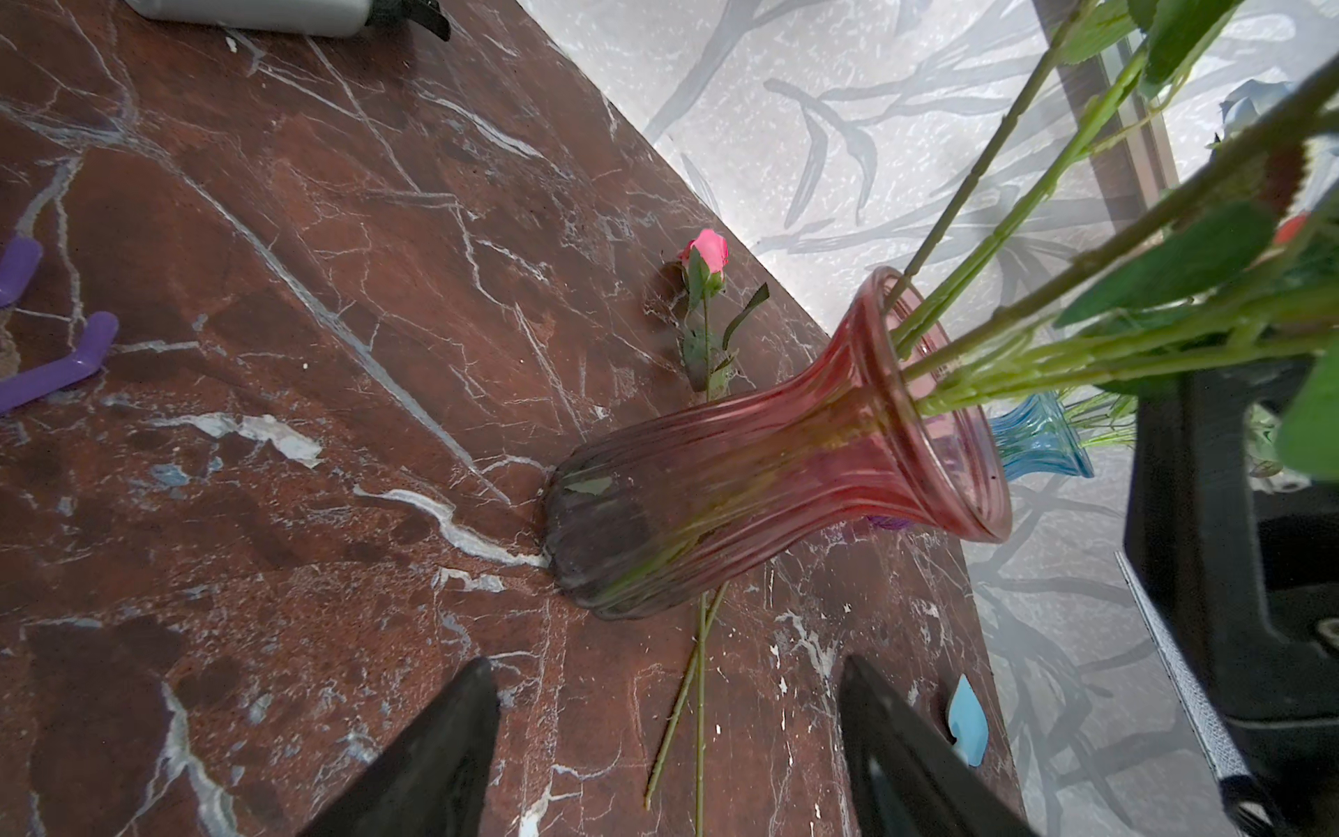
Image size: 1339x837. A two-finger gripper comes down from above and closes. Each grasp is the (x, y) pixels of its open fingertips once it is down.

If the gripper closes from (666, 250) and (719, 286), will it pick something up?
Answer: Yes

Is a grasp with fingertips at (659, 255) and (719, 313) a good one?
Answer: Yes

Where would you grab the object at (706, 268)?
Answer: [[659, 246], [721, 296]]

